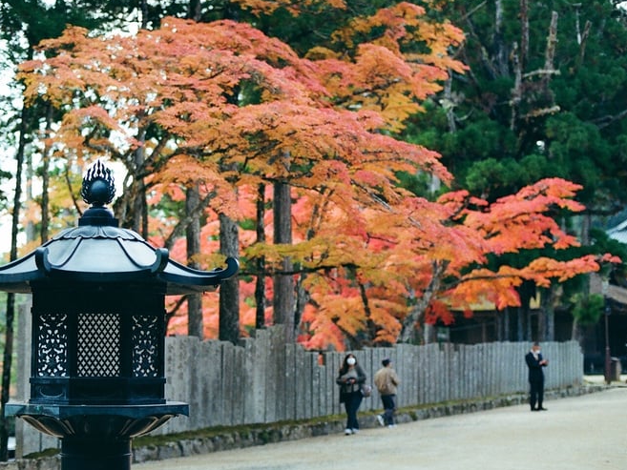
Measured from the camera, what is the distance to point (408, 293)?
25.8 m

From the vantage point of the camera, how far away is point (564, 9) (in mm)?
29176

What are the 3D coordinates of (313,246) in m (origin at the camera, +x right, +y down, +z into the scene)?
(0.00, 0.20, 17.88)

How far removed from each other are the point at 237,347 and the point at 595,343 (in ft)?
84.9

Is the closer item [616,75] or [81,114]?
[81,114]

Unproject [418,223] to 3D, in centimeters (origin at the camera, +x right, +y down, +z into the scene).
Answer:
(195, -21, 1916)

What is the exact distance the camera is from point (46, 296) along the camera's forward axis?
5932mm

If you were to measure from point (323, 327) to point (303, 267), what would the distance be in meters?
5.91

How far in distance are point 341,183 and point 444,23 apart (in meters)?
5.96

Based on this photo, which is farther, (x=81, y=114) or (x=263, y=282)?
(x=263, y=282)

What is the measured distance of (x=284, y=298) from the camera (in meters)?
20.4

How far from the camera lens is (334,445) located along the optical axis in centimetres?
1672

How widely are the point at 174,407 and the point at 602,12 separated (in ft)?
86.1

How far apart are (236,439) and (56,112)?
23.4ft

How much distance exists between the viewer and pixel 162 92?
581 inches

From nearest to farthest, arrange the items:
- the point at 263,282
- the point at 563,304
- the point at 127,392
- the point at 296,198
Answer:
the point at 127,392
the point at 263,282
the point at 296,198
the point at 563,304

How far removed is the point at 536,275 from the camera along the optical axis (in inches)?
1047

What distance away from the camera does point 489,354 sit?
87.9 feet

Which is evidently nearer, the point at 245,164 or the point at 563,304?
the point at 245,164

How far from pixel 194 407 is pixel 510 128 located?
16331 millimetres

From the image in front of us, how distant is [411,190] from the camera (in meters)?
27.2

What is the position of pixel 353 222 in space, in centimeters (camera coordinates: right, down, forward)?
(73, -23, 1883)

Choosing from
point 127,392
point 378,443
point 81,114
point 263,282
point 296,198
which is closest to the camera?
point 127,392
